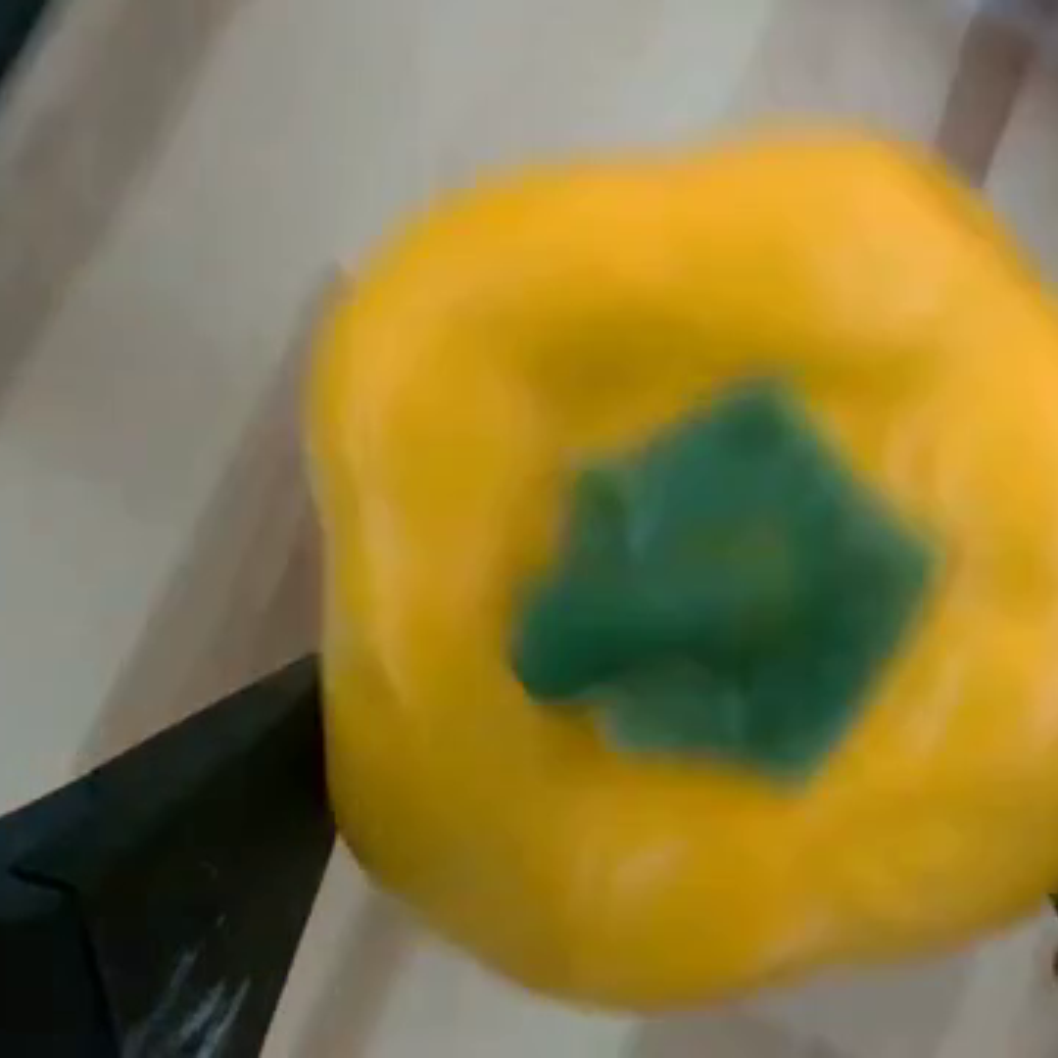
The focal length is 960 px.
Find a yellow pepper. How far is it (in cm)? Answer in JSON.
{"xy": [736, 451], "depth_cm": 6.5}
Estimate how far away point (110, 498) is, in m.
0.14
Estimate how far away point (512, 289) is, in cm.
6.7
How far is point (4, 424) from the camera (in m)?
0.14
